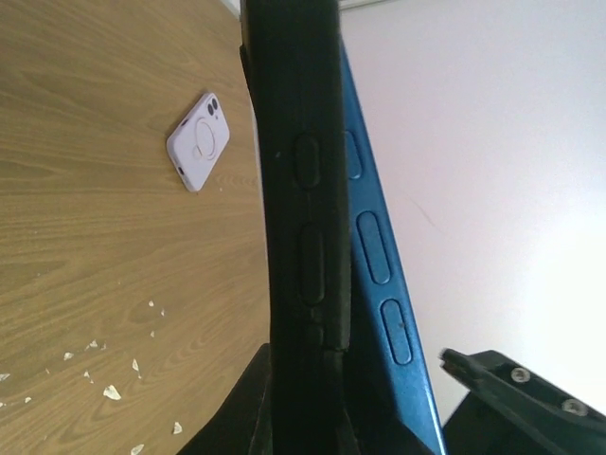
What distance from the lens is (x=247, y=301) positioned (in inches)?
24.68

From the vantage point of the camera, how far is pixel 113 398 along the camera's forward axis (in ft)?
1.08

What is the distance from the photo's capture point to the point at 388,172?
713mm

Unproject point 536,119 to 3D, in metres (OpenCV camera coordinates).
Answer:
(0.409, -0.194, 0.640)

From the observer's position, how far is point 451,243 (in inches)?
27.53

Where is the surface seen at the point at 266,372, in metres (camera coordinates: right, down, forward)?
(-0.007, 0.028, 0.074)

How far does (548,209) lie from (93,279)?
70.5 cm

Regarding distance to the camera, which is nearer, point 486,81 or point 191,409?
point 191,409

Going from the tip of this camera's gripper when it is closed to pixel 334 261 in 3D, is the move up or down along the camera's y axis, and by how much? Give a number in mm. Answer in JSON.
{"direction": "up", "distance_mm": 30}

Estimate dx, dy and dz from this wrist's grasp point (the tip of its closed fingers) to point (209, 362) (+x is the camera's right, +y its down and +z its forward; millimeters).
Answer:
(-124, 142, 402)

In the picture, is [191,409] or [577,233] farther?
[577,233]

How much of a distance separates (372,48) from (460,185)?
0.30 metres

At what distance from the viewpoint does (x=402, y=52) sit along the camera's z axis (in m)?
0.68

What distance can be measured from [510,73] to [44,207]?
28.21 inches

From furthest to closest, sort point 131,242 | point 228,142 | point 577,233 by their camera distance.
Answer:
point 577,233, point 228,142, point 131,242

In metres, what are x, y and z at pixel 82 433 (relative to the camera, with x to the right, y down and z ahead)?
(-0.177, 0.163, 0.297)

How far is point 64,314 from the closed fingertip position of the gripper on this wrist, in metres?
0.27

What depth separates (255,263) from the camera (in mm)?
671

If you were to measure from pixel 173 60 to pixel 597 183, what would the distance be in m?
0.70

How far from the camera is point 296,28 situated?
50 millimetres

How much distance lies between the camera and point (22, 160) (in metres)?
0.26

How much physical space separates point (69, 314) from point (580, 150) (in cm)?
77.0

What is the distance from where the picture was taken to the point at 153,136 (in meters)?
0.41

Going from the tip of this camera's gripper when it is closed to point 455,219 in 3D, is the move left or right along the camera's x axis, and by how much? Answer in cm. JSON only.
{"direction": "right", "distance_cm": 28.8}

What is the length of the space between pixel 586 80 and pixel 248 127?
581 millimetres

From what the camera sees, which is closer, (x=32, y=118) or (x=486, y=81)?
(x=32, y=118)

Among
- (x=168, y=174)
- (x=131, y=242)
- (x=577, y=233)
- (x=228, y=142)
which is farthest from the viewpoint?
(x=577, y=233)
